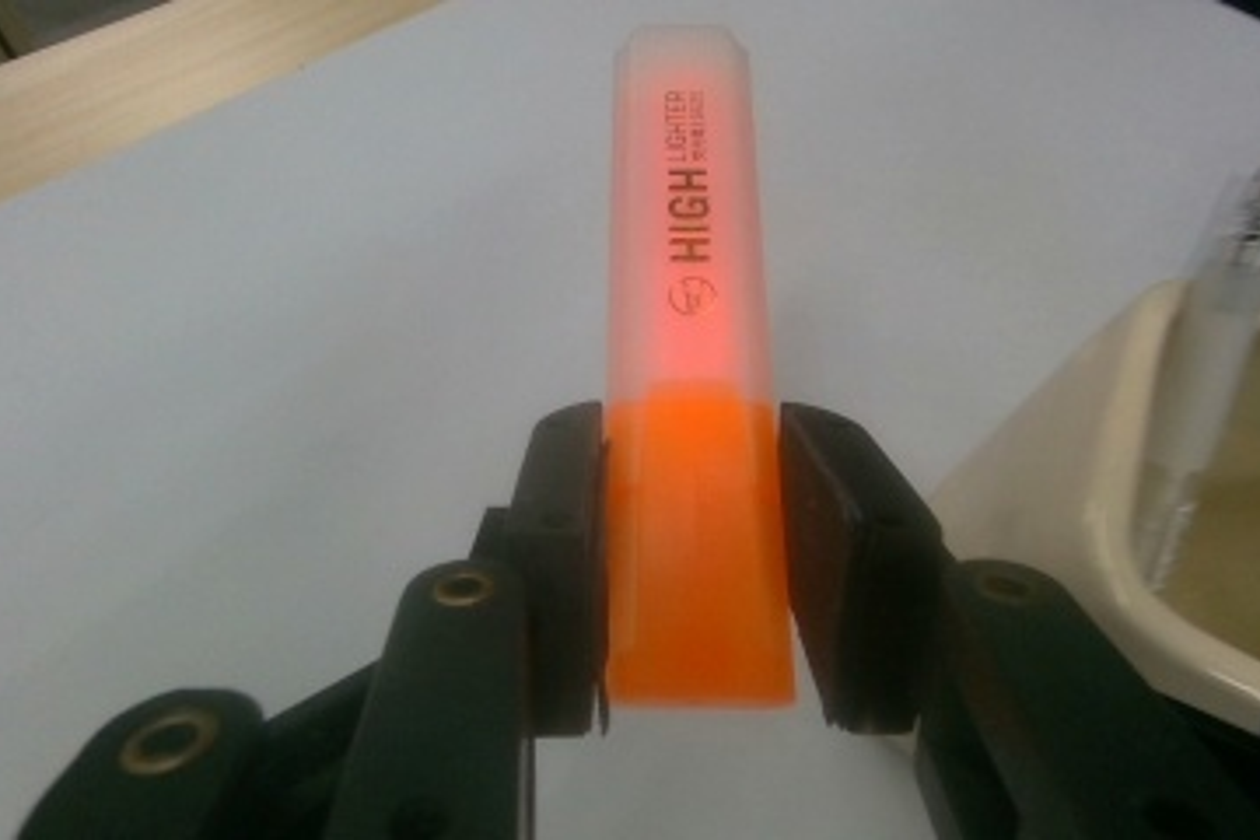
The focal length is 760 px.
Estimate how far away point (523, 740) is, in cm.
5.6
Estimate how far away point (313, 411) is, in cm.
23.0
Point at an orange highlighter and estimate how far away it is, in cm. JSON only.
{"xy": [694, 537], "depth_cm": 8.5}
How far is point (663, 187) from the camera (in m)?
0.116
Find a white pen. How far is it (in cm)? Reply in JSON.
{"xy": [1230, 288], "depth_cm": 12.9}
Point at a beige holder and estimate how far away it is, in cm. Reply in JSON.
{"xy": [1230, 610], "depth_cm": 18.9}
